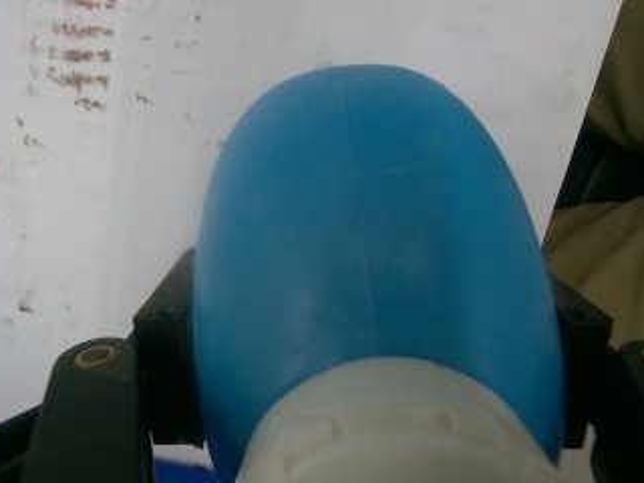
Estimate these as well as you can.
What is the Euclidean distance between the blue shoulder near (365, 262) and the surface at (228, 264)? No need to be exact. Approx. 2 cm
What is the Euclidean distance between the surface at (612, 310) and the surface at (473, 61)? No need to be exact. Approx. 22 cm
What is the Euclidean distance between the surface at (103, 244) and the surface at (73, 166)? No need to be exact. Approx. 4 cm
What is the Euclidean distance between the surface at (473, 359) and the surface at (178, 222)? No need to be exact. Approx. 18 cm
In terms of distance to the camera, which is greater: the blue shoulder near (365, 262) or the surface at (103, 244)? The surface at (103, 244)
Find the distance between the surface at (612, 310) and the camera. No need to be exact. Approx. 31 cm
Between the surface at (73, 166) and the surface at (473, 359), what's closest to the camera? The surface at (473, 359)
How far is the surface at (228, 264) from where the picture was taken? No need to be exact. Approx. 7 cm
